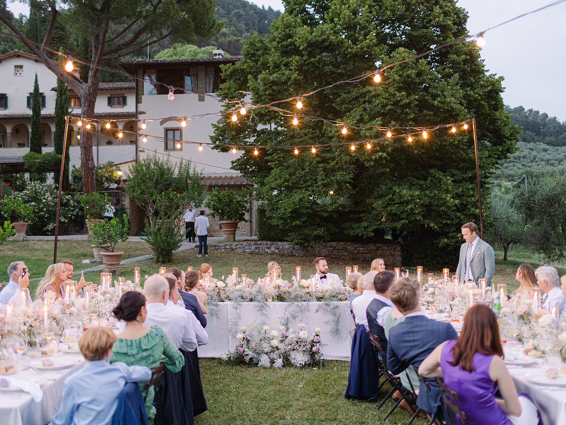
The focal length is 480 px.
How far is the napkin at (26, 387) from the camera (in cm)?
317.0
